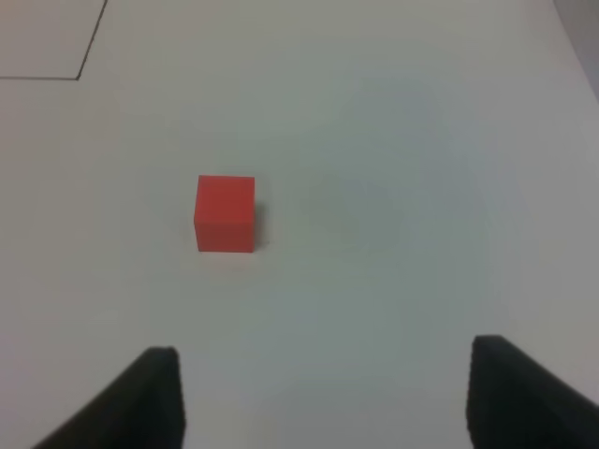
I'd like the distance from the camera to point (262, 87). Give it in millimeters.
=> about 529 mm
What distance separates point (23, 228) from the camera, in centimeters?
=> about 41.3 cm
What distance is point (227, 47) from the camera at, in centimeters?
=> about 56.3 cm
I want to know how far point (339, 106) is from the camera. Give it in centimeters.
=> about 52.1 cm
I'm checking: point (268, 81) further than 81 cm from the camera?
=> no
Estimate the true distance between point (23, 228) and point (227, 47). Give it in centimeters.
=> about 26.5 cm
